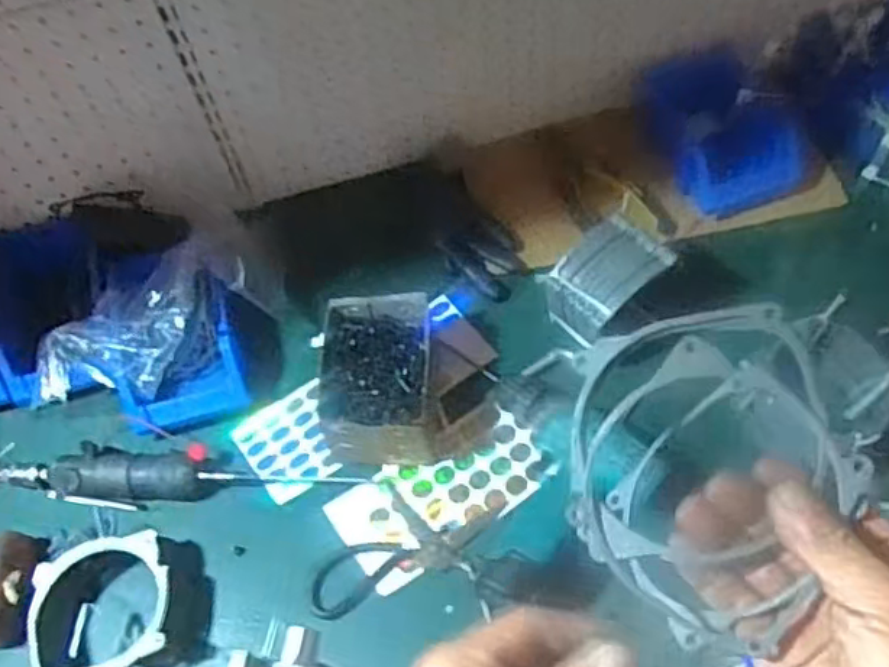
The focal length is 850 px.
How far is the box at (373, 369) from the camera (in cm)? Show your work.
Edges: (372, 295), (376, 466)
Physical span ~ 16.5 cm
Apparent span = sqrt((376 - 372)**2 + (466 - 295)**2) = 171 px
Depth = focal length * physical span / apparent span = 850 * 16.5 / 171 = 82.0 cm
